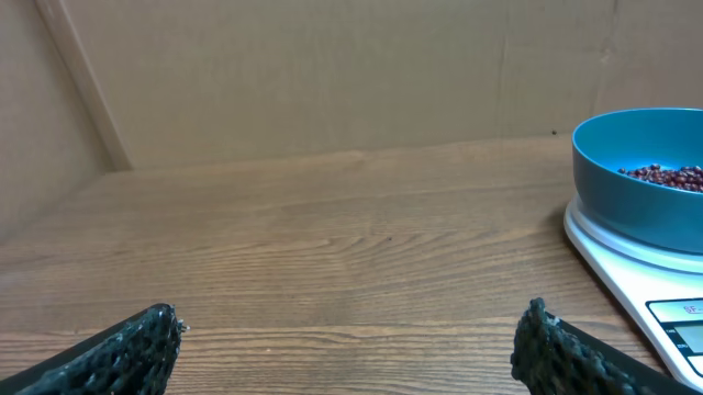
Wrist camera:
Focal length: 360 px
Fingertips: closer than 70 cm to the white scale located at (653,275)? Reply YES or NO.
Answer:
YES
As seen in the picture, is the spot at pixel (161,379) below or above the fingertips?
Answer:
below
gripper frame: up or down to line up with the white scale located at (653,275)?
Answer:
down
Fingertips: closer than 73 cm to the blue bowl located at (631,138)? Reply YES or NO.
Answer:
YES
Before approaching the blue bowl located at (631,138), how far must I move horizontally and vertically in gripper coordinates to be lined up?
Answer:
28.4 cm to the right and 3.2 cm down
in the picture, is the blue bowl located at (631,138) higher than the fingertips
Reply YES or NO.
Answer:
YES
